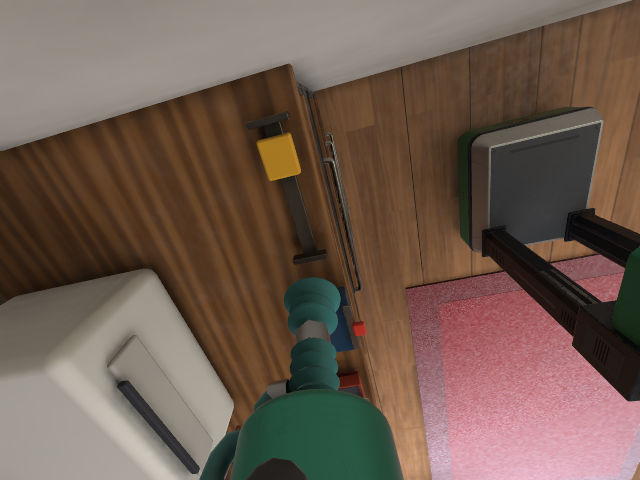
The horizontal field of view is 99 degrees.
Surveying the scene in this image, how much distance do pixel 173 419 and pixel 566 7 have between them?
1197 mm

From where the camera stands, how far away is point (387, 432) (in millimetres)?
64

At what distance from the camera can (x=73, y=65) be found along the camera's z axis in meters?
0.171

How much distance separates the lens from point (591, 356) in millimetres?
722

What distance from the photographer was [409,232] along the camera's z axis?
1514 millimetres

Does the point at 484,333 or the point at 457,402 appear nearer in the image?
the point at 484,333

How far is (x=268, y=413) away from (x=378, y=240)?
1518mm

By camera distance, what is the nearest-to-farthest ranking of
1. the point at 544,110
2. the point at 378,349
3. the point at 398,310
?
1. the point at 544,110
2. the point at 398,310
3. the point at 378,349

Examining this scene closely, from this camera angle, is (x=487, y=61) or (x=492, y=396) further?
(x=492, y=396)

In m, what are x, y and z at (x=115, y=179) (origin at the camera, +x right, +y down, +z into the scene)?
(-0.331, -0.098, 0.447)

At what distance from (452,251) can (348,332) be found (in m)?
1.263

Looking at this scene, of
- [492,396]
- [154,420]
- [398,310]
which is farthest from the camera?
[492,396]

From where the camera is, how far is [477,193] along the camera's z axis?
1193 mm

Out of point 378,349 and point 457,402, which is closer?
point 378,349

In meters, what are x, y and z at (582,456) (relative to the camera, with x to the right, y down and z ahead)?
(2.257, 1.861, 2.375)

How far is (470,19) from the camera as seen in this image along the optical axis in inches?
16.79

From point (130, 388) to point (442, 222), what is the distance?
1462 millimetres

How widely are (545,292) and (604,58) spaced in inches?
41.30

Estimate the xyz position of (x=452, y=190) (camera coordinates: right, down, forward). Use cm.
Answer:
(67.3, -25.1, 140.3)

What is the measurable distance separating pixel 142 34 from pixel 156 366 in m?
0.474

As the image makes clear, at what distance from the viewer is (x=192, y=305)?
559mm

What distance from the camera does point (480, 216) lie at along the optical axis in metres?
1.227

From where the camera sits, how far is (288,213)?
0.464m
